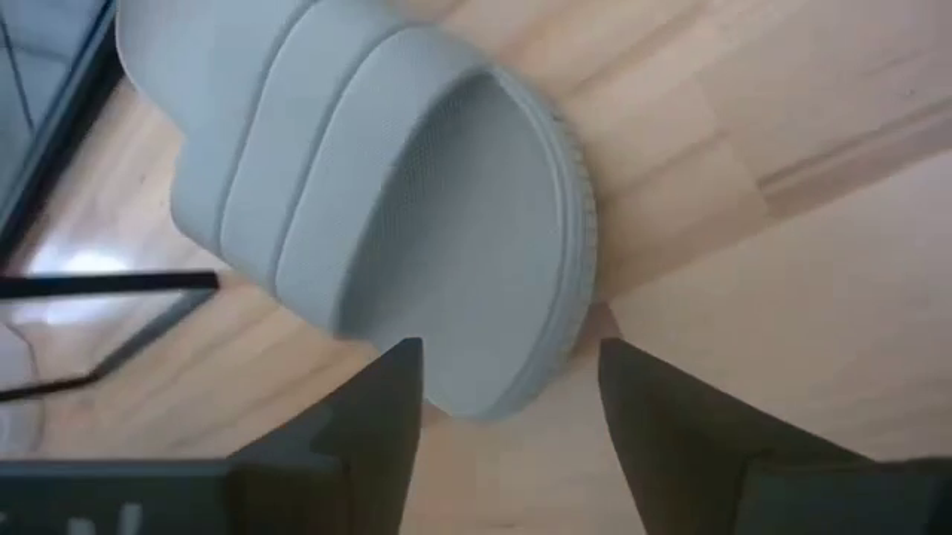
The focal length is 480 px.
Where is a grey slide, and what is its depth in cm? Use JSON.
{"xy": [378, 193], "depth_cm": 12.7}
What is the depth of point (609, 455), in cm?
15.0
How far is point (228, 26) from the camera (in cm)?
13.6
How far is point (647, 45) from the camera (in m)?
0.136
